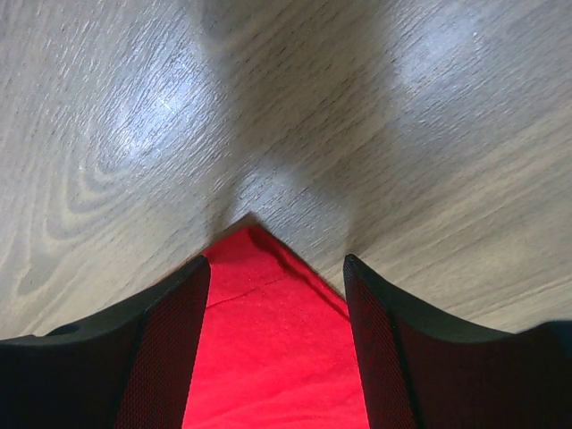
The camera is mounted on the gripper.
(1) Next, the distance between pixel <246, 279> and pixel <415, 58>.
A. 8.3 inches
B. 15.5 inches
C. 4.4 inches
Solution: C
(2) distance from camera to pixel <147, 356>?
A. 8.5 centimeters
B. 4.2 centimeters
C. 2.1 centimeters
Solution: A
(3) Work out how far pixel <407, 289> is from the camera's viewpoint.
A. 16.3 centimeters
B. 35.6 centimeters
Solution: A
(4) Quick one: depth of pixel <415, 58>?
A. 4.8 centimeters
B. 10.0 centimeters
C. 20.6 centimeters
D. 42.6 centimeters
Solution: B
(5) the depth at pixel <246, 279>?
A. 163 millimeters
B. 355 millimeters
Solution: A
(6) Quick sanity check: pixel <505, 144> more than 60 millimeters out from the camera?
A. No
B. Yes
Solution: B
